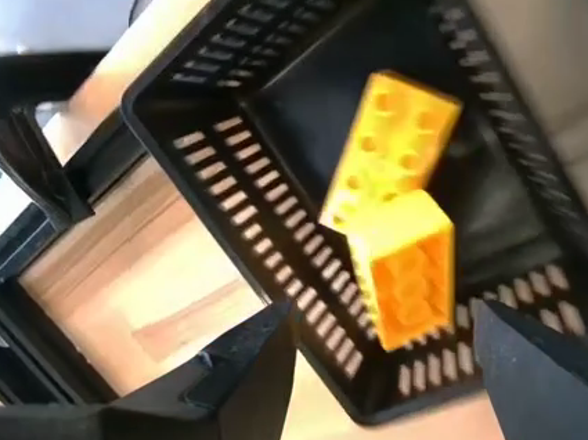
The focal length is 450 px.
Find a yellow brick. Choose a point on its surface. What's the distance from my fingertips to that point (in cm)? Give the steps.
Where the fingertips would meet: at (394, 322), depth ≈ 11.0 cm
Yellow brick: at (407, 115), depth ≈ 16.1 cm
Forward = object depth - fingertip depth = 16.1 - 11.0 = 5.1 cm
Right of the fingertips ≈ 0.9 cm
Down from the fingertips ≈ -6.5 cm
Total distance = √(forward² + right² + down²) = √(5.1² + 0.9² + (-6.5)²) = 8.3 cm
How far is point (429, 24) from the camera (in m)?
0.163
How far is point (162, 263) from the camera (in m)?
0.248
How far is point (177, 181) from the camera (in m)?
0.159
